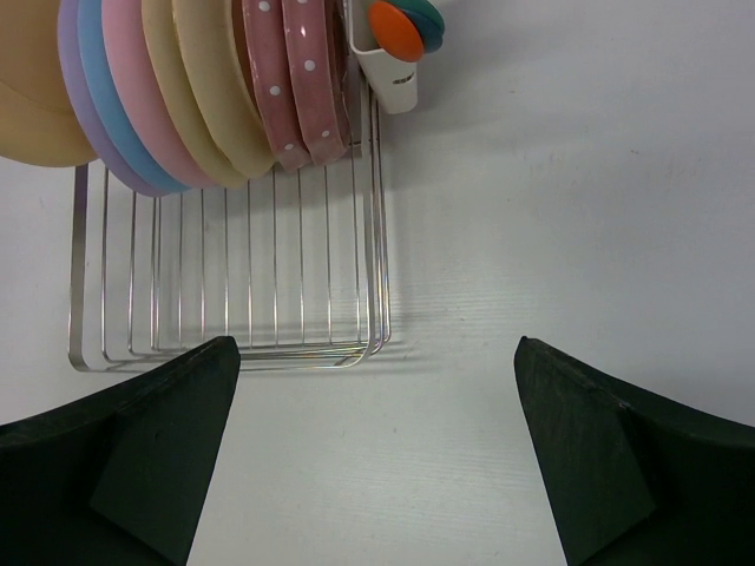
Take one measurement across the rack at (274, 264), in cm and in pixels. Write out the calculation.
Actual size ≈ 30.5 cm
Opposite edges: (73, 233), (384, 223)
Size in the image = √((384 - 73)² + (233 - 223)²) = 311 px
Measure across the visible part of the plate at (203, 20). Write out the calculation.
Actual size ≈ 3.8 cm
Opposite edges: (195, 94), (243, 81)
Size in the image = √((243 - 195)² + (94 - 81)²) = 50 px
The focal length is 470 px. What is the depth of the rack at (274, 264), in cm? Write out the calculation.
Depth = focal length × actual size / size in the image = 470 × 30.5 / 311 = 46.1 cm
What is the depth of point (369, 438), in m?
0.436
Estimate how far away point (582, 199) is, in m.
0.396
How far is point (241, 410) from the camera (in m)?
0.488
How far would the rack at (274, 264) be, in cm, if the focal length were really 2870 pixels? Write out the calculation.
Depth = focal length × actual size / size in the image = 2870 × 30.5 / 311 = 281.5 cm
